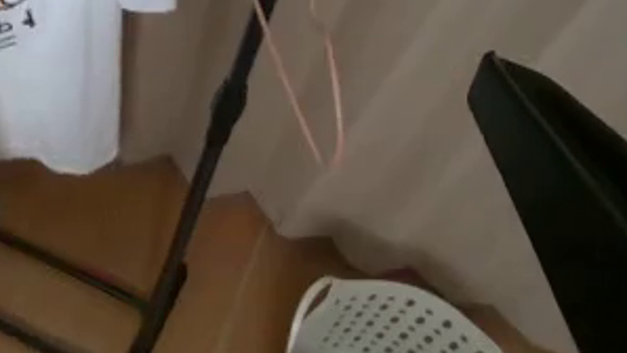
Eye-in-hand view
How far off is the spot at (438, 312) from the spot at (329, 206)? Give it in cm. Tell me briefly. Best guess: 34 cm.
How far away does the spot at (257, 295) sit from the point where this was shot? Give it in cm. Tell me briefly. The depth is 160 cm.
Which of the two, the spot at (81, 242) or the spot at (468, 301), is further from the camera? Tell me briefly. Probably the spot at (468, 301).
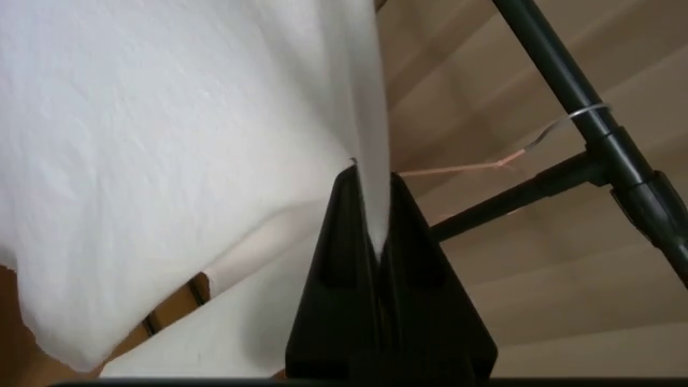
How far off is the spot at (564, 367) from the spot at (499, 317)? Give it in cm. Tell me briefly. Best guess: 17 cm.
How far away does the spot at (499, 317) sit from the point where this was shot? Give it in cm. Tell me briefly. The depth is 85 cm.
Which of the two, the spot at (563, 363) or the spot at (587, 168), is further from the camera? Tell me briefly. Probably the spot at (563, 363).
